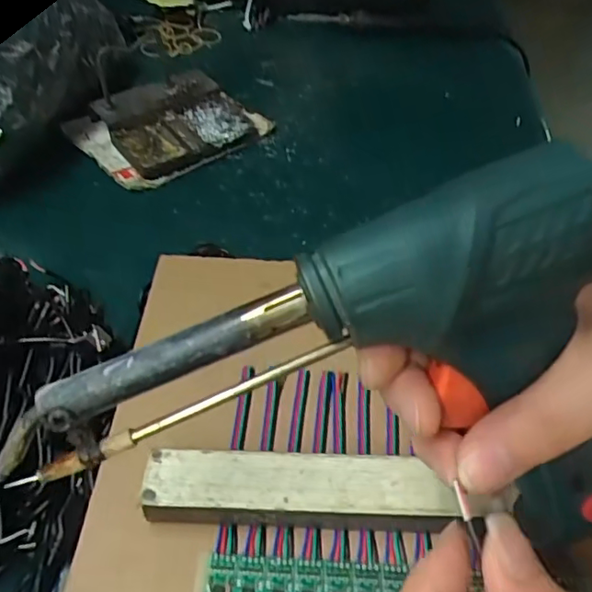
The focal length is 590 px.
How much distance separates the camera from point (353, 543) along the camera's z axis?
0.834ft

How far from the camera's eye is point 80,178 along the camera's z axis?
18.51 inches

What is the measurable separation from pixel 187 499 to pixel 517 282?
0.164m

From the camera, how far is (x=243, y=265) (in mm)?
369

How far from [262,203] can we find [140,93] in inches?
6.30

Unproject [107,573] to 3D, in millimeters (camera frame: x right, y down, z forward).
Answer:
(-79, 116, 244)

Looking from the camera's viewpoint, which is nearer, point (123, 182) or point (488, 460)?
point (488, 460)

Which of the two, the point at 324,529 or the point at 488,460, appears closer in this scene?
the point at 488,460

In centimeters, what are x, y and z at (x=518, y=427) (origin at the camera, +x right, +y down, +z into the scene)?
(6.5, 3.8, 17.0)

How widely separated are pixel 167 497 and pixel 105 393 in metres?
0.098

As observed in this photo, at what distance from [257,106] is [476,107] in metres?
0.344

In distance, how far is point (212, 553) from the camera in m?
0.249

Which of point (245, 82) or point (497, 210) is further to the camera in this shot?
point (245, 82)

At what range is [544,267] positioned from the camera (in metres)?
0.157

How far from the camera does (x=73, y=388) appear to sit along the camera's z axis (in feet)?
0.550

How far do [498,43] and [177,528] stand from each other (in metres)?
0.616

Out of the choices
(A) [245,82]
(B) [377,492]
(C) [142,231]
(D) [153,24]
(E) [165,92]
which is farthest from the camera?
(D) [153,24]

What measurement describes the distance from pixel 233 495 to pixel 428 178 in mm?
693

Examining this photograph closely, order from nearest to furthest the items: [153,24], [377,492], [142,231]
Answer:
[377,492] → [142,231] → [153,24]

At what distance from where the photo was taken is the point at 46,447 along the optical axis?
0.909ft

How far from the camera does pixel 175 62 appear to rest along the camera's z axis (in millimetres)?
603

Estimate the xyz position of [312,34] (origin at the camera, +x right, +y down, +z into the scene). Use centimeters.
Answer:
(1.8, -28.8, 64.5)

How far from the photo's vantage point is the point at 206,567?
0.803 feet
